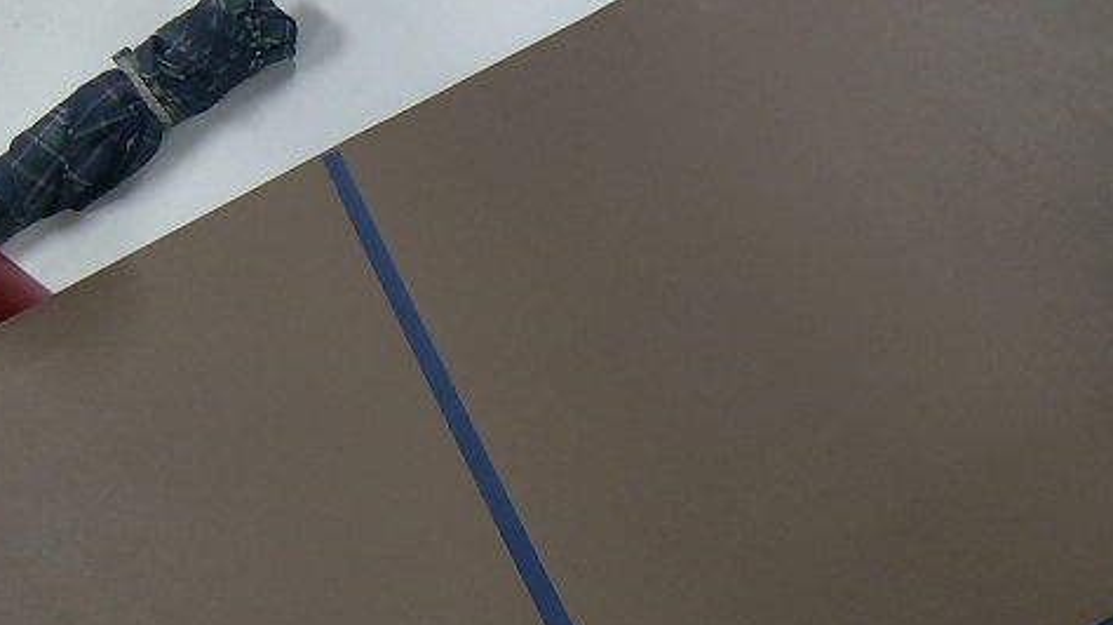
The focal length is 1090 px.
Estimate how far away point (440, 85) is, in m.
0.712
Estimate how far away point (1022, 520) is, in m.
0.439
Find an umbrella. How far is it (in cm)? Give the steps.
Location: (104, 130)
Edges: (94, 79), (151, 156)
Size in pixels = sqrt((151 - 94)^2 + (156 - 79)^2) = 96 px
Real size ≈ 5.8 cm
Depth = focal length * real size / size in pixels = 1090 * 5.8 / 96 = 65.9 cm
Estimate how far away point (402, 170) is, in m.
0.561
